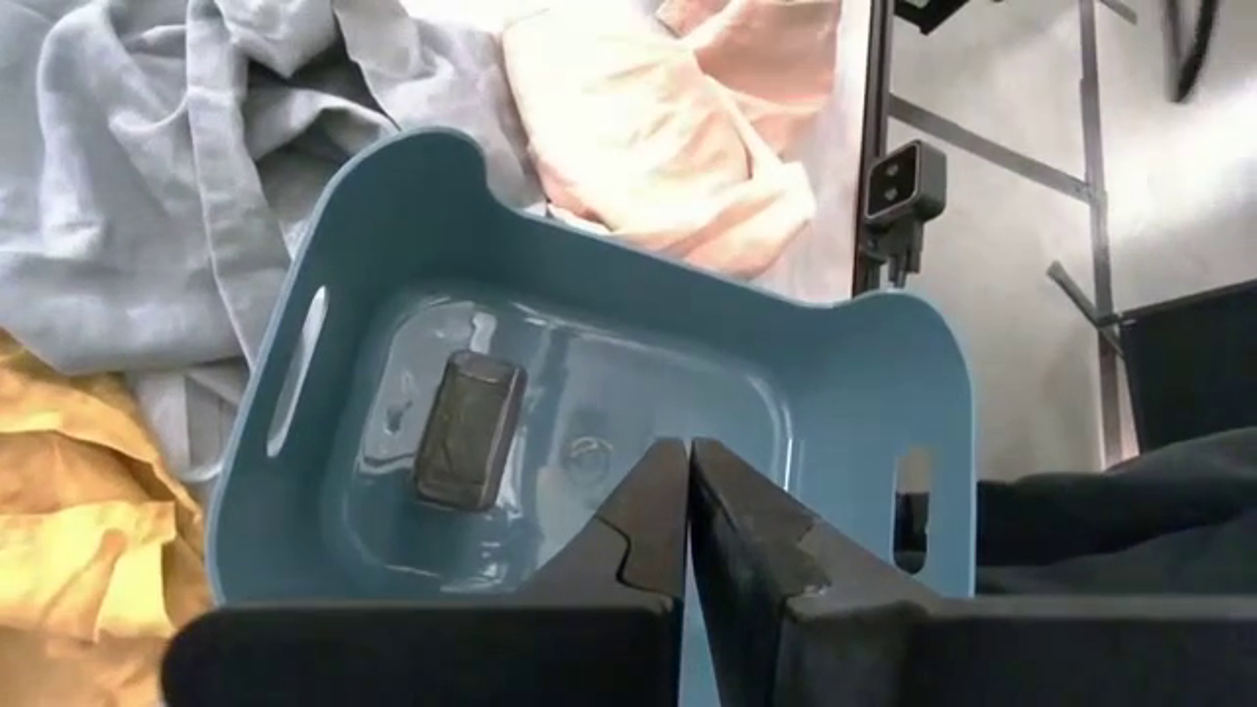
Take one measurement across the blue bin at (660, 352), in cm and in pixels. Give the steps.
Real size ≈ 27.0 cm
Edges: (260, 366), (963, 361)
Apparent size = √((963 - 260)² + (366 - 361)²) = 703 px
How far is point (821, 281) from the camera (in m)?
0.420
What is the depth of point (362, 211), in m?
0.229
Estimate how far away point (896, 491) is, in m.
0.301
